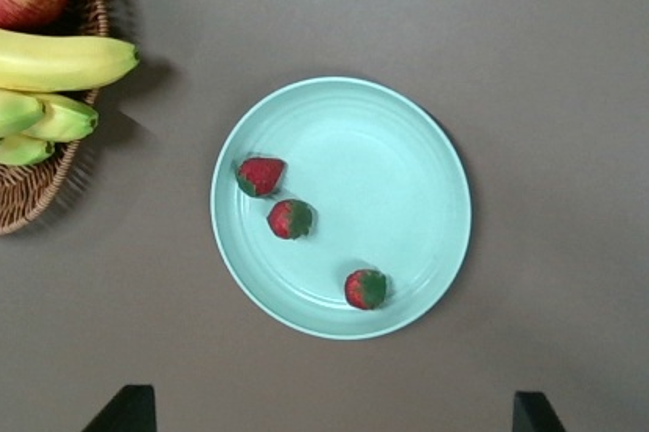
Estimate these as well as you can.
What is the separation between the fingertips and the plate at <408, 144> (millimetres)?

Approximately 310 millimetres.

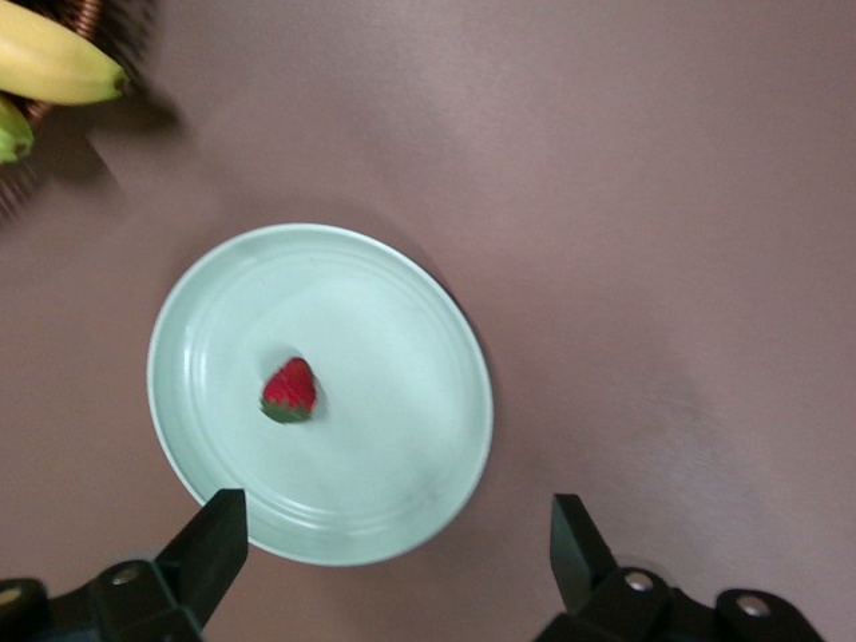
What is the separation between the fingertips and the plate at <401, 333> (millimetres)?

Approximately 143 millimetres.

